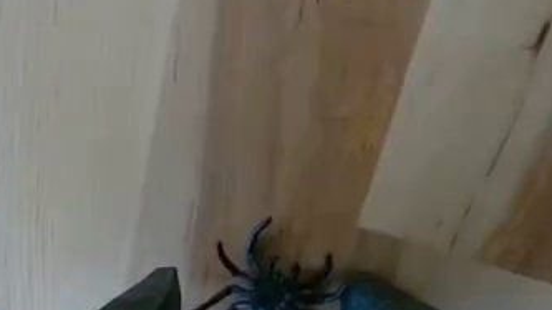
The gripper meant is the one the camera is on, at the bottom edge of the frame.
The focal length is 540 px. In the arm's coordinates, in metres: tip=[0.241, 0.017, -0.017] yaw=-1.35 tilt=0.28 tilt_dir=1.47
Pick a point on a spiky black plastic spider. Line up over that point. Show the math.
Spiky black plastic spider: pixel (267, 299)
Spot straight below the gripper: (272, 297)
Offset right in the picture ≈ -0.001 m
Offset up in the picture ≈ 0.002 m
Picture right, in the arm's axes = (cos(yaw), sin(yaw)) = (cos(-1.35), sin(-1.35)) = (0.219, -0.976)
Picture up, in the arm's axes = (-sin(yaw), cos(yaw)) = (0.976, 0.219)
Move = offset right × picture right + offset up × picture up = -0.001 × (0.219, -0.976) + 0.002 × (0.976, 0.219) = (0.002, 0.001) m
Goal = tip + move = (0.241, 0.017) + (0.002, 0.001) = (0.243, 0.018) m
Length of the move = √(0.002² + 0.001²) = 0.002 m
Lined up before moving (within 0.02 m)? 0.002 < 0.02, so yes
